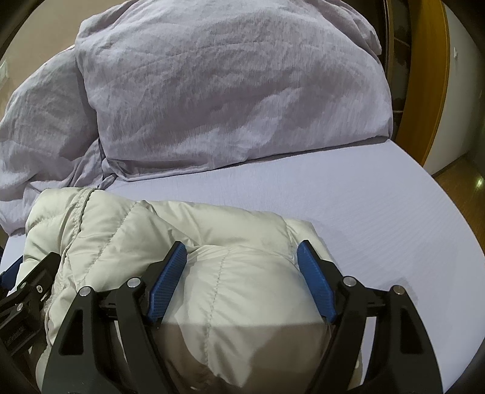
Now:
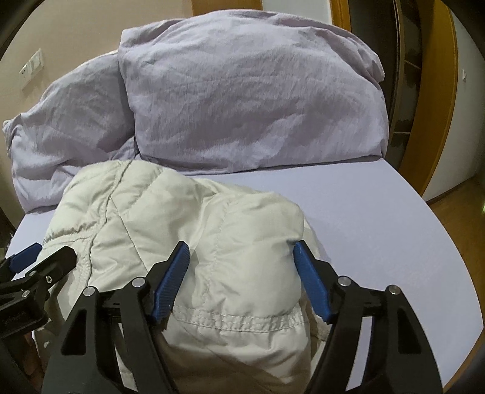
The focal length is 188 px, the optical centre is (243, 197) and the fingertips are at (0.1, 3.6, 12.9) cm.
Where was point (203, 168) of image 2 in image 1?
[177, 167]
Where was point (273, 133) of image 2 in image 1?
[262, 114]
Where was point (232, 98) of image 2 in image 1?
[205, 74]
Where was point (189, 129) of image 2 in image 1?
[155, 120]
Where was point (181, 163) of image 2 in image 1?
[150, 163]
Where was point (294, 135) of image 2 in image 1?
[290, 115]
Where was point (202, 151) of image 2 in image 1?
[174, 145]
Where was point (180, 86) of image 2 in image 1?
[140, 67]
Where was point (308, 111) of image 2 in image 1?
[306, 84]
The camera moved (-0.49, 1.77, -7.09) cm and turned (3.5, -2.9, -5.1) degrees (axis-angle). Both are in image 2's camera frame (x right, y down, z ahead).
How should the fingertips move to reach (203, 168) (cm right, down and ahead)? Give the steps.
In image 1: (177, 167)
Lens distortion: too large to triangulate
Estimated depth ≈ 34.2 cm
Right of the camera ≈ -7.5 cm
Down from the camera ≈ -5.4 cm
From the fingertips = (right, down, depth) − fingertips = (-7.5, -5.4, 34.2) − (0.1, 3.6, 12.9) = (-7.6, -9.0, 21.3) cm
Would closing now pinch that exact spot? no
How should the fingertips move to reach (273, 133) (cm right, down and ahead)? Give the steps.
In image 1: (262, 114)
Lens distortion: small
With the camera's turn undone = (262, 114) rotated by (-3.5, 2.9, 5.1) degrees = (278, 129)
Parallax in x = 278 − 273 = 5 px, too small to triangulate
Estimated depth ≈ 30.1 cm
Right of the camera ≈ 5.0 cm
Down from the camera ≈ -10.8 cm
From the fingertips = (right, down, depth) − fingertips = (5.0, -10.8, 30.1) − (0.1, 3.6, 12.9) = (4.9, -14.4, 17.2) cm
Would closing now pinch that exact spot? no
